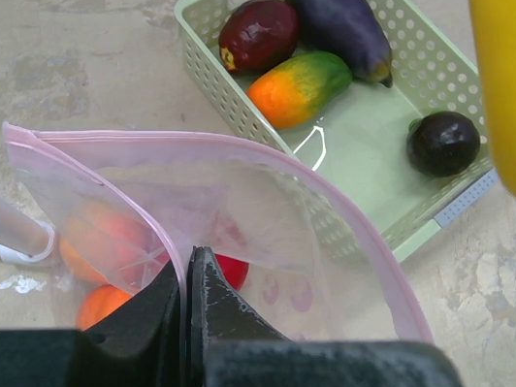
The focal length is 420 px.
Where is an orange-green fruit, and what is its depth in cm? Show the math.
Pixel: (291, 91)
Edges: (285, 62), (318, 111)
Size in pixels = √((318 - 285)² + (111 - 62)²) = 59 px
Actual size ≈ 5.7 cm
Depth = focal length · actual size / size in pixels = 420 · 5.7 / 59 = 40.6 cm
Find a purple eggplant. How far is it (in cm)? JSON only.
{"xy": [339, 30], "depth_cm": 41.9}
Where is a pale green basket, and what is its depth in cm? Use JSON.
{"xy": [348, 145], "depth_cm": 44.0}
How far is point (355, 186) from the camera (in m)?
0.425
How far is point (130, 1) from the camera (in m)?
0.474
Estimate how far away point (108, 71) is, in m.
0.441
